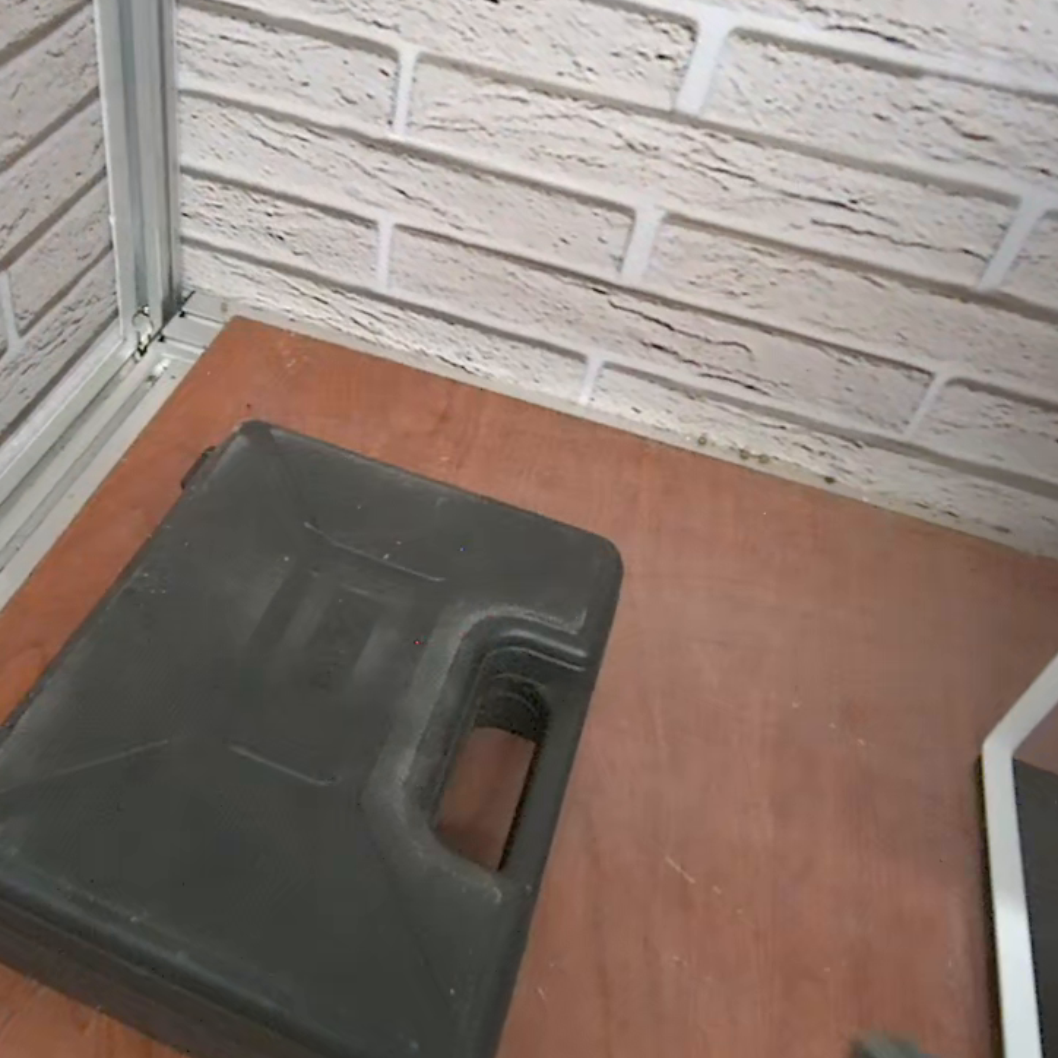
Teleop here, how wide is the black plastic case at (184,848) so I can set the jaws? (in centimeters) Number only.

18.5

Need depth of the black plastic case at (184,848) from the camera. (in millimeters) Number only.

306

